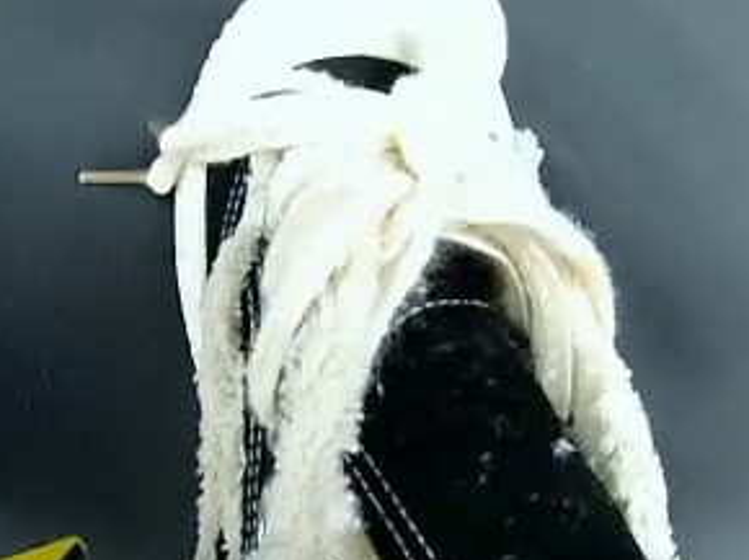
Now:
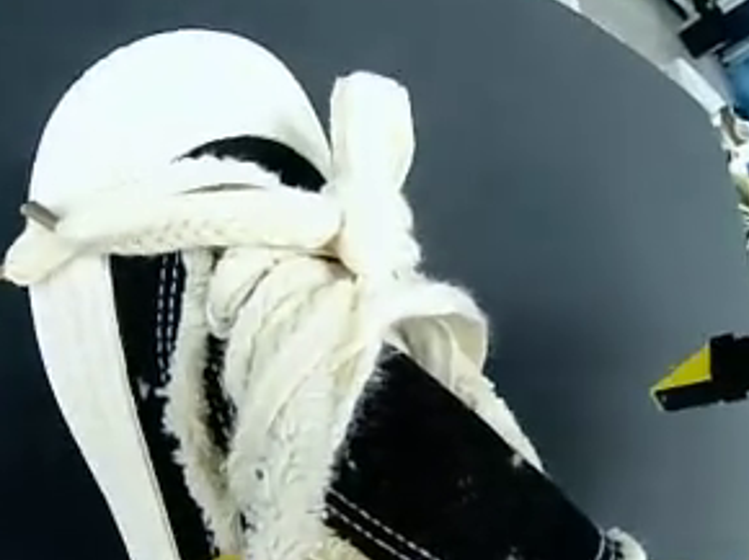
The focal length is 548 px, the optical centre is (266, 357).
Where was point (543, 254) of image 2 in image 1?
[715, 184]
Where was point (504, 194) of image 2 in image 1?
[684, 97]
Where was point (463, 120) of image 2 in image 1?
[649, 2]
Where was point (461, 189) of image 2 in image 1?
[636, 63]
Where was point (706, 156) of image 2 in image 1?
out of view
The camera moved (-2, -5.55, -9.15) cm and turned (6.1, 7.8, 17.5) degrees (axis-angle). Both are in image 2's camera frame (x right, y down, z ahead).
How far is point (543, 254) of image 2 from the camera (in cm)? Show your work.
Same point in image 1: (715, 184)
Lens distortion: too large to triangulate
Estimated depth ≈ 32.6 cm
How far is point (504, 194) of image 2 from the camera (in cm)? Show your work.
Same point in image 1: (684, 97)
Lens distortion: too large to triangulate
Estimated depth ≈ 32.4 cm
